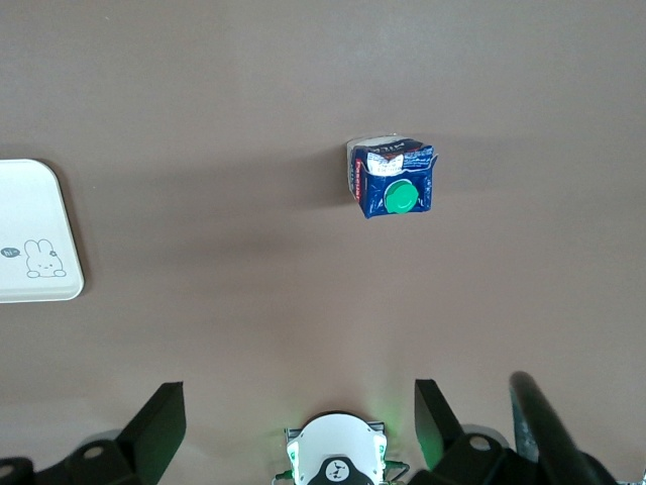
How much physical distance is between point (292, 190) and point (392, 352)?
0.329 meters

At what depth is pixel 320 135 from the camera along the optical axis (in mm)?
550

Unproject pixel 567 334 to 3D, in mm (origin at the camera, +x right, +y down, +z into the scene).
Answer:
(423, 158, 676)

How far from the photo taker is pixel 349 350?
26.54 inches

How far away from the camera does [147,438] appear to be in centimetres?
11.8

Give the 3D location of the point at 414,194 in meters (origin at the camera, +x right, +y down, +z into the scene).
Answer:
(0.086, -0.048, 0.377)

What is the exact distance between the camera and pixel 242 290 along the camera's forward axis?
24.78 inches

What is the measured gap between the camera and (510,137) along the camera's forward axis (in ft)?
1.827

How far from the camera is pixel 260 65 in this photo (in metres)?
0.516

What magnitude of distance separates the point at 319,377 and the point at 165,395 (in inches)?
23.22

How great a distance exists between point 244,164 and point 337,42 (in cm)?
20.5

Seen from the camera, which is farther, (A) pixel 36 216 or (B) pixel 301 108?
(A) pixel 36 216

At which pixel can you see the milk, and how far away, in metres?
(394, 180), 0.372 metres

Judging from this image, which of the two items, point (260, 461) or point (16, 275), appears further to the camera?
point (260, 461)

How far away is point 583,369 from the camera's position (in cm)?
70.2

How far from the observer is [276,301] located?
638 mm

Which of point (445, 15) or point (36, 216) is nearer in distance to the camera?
point (445, 15)

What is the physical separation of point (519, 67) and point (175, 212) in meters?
0.527
